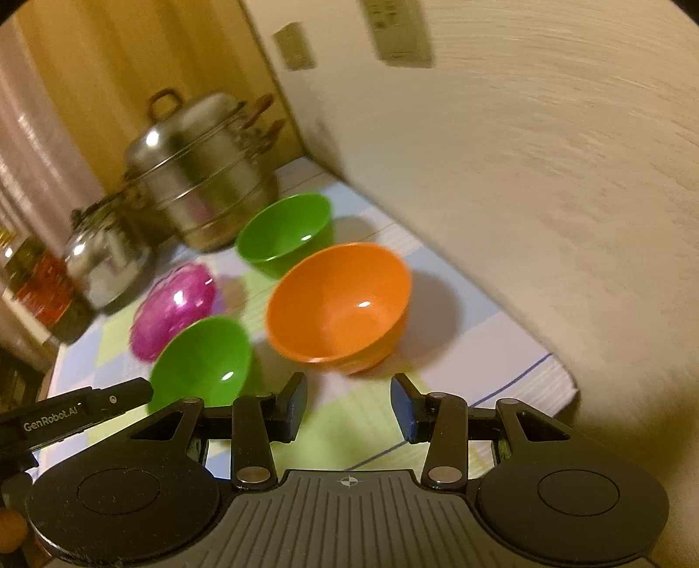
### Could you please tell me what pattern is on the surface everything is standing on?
Pastel checks

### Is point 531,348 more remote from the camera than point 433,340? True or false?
False

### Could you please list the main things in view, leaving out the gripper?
There are two green bowls, an orange bowl, a pink dish, a metal kettle and a stacked metal pot.

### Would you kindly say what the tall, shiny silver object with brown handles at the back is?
A stacked metal steamer pot

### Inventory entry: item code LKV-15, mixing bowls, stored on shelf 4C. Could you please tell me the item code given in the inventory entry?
The item code is LKV-15.

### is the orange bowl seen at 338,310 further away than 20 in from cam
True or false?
False

